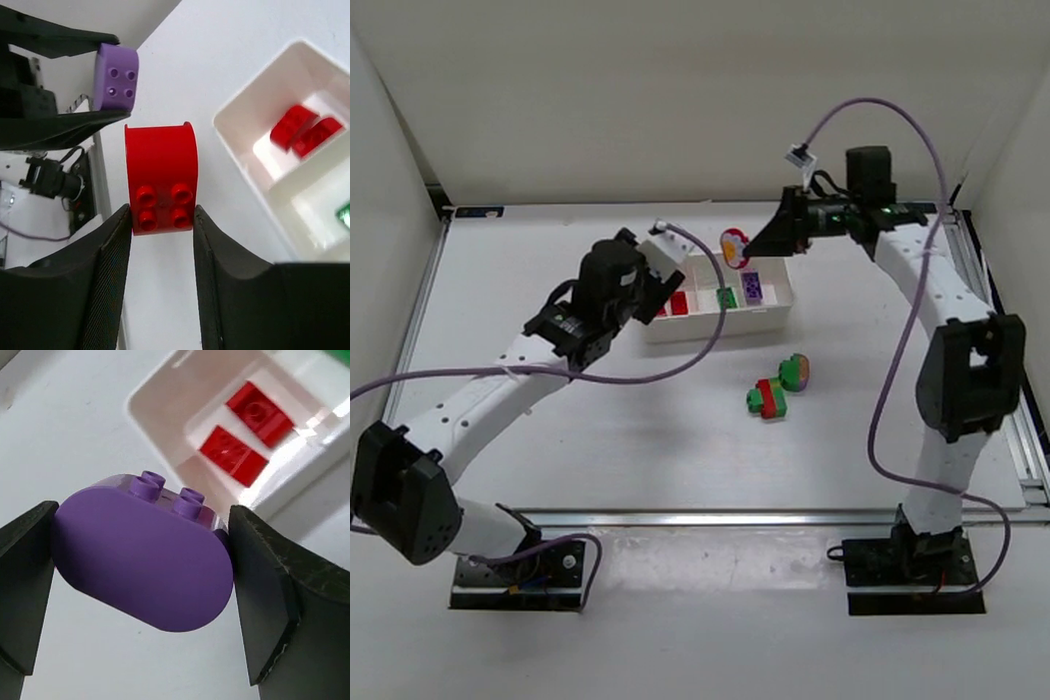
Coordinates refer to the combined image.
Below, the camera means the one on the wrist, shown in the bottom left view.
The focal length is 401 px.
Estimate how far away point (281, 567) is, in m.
0.086
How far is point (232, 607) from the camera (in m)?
0.355
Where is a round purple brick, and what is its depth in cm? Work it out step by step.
Location: (146, 571)
Edges: (62, 504), (232, 587)
Size in pixels = √((232 − 62)² + (587 − 504)²) = 189 px
Real size ≈ 6.1 cm
Distance = focal length × real size ÷ size in pixels = 401 × 6.1 ÷ 189 = 12.9 cm
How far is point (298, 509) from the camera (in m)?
0.346
